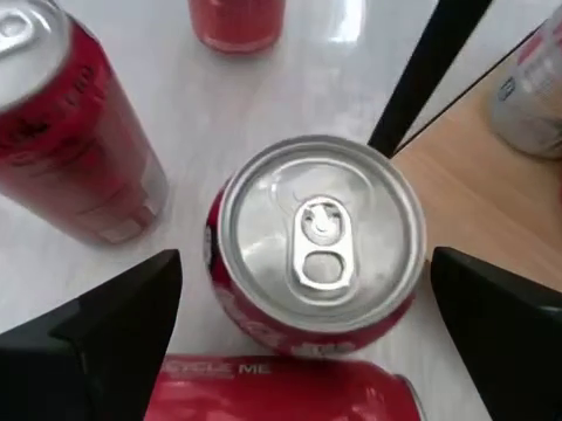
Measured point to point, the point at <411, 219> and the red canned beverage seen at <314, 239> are 3 cm apart.
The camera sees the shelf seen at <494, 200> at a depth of 19 cm.
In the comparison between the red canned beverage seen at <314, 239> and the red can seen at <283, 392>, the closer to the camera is the red canned beverage.
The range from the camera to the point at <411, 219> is 10 cm.
